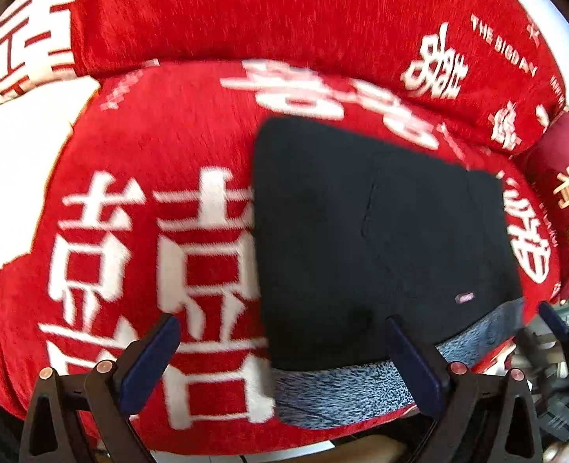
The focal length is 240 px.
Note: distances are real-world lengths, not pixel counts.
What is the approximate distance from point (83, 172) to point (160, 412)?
22.4cm

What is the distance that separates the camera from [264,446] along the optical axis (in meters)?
0.13

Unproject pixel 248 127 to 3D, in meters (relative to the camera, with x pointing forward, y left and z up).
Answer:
(0.238, 0.038, 0.111)

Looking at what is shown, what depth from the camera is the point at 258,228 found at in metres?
0.17

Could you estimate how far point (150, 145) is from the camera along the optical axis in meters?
0.20

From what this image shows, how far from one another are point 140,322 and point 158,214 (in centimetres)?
8.2

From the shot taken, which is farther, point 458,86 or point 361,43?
point 458,86

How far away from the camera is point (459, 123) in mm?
439

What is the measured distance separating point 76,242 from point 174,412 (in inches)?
5.99

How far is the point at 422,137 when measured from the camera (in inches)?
13.59

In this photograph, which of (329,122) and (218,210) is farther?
(329,122)

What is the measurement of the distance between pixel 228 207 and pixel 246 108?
0.15 meters

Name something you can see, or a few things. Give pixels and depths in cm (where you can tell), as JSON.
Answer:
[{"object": "pants", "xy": [376, 233]}, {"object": "red cover", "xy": [168, 142], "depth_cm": 20.7}]

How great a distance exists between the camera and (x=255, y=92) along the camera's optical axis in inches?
11.13

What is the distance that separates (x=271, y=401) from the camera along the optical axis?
14.4cm

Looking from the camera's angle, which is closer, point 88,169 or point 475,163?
point 88,169

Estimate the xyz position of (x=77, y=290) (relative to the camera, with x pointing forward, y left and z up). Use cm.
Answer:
(12.8, 15.5, -4.2)

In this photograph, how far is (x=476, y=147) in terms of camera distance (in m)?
0.47
